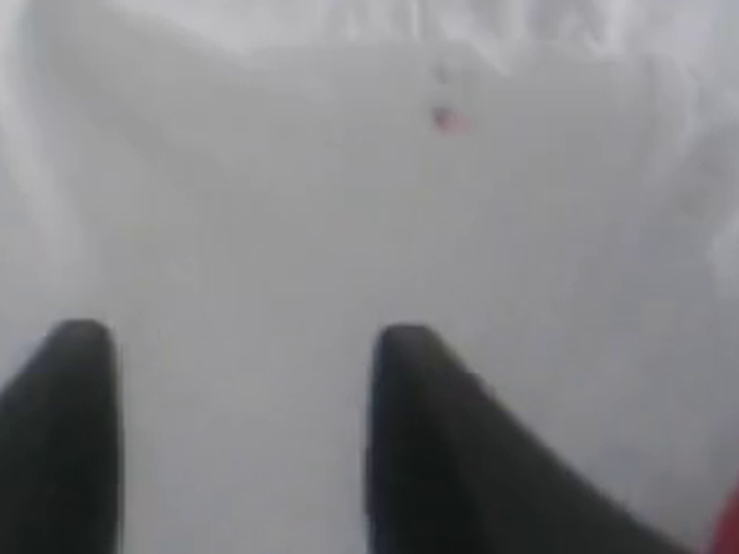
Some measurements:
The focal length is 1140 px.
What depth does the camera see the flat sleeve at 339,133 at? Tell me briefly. 27.6cm or so.
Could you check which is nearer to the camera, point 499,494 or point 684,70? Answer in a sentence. That would be point 499,494.
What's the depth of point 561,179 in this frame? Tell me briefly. Roughly 29.1cm.
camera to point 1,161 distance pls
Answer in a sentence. It's roughly 25.2cm from the lens.
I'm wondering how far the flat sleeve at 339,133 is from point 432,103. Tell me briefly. Approximately 2.6cm.
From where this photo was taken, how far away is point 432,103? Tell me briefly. About 28.4cm.
